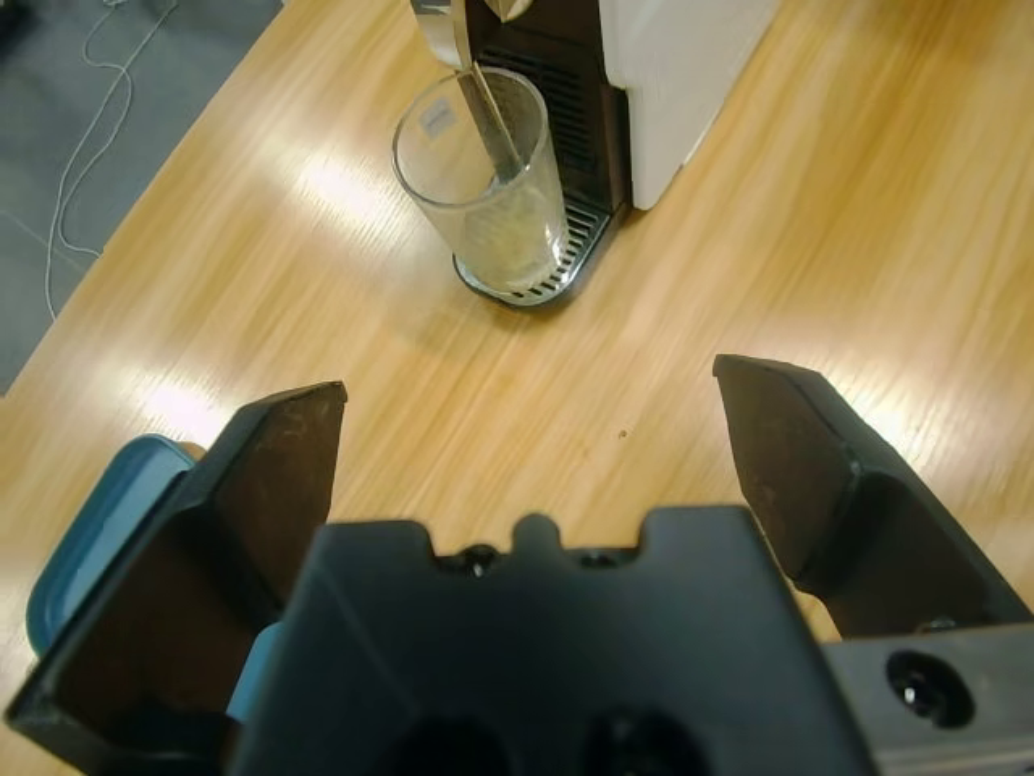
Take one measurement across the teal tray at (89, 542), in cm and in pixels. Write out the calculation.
True size ≈ 17.0 cm
Edges: (26, 623), (170, 440)
Size in the image = √((170 - 26)² + (623 - 440)²) = 233 px
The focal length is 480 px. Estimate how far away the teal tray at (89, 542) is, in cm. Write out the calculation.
Depth = focal length × true size / size in the image = 480 × 17.0 / 233 = 35.0 cm
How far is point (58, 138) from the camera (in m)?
1.76
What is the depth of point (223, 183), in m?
0.40
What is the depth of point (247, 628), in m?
0.08
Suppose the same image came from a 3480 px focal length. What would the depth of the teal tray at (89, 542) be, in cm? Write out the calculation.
Depth = focal length × true size / size in the image = 3480 × 17.0 / 233 = 253.9 cm
